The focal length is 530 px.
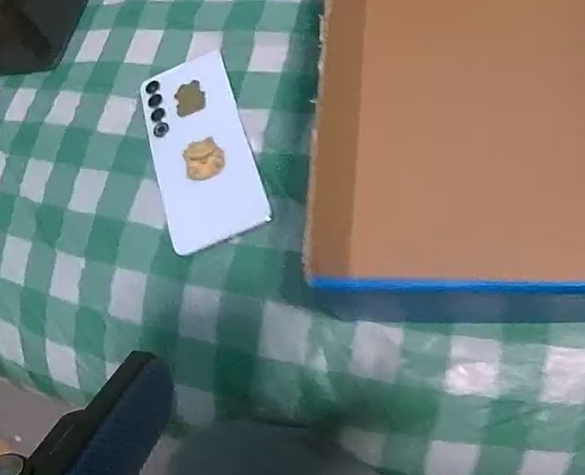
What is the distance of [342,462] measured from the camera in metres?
0.303

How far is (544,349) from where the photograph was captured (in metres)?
0.296

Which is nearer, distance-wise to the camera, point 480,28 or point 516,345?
point 516,345

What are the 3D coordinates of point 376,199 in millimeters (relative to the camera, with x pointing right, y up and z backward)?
(55, 25, -348)

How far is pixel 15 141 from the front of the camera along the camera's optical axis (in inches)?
17.18

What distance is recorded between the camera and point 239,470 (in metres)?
0.263

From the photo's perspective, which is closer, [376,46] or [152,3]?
[376,46]

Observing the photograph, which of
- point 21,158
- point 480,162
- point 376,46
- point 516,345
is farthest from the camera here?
point 21,158

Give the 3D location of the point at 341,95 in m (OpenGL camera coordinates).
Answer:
(0.027, 0.083, -0.300)

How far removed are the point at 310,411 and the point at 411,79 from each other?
24.1 centimetres

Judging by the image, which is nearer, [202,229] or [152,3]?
[202,229]

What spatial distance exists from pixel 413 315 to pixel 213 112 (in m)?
0.217

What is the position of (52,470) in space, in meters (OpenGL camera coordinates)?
(-0.042, -0.040, -0.078)

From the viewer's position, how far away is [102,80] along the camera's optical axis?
1.429 feet

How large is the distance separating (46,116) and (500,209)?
15.32 inches

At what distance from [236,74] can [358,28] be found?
0.104 meters

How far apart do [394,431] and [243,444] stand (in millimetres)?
97

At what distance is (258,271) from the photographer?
35.2 cm

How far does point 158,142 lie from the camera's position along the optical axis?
398 millimetres

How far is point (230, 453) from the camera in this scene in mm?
274

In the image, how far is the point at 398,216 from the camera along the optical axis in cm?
34.2

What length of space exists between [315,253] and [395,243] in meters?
0.111

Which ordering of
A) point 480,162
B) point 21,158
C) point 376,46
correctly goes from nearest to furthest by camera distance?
point 480,162 → point 376,46 → point 21,158
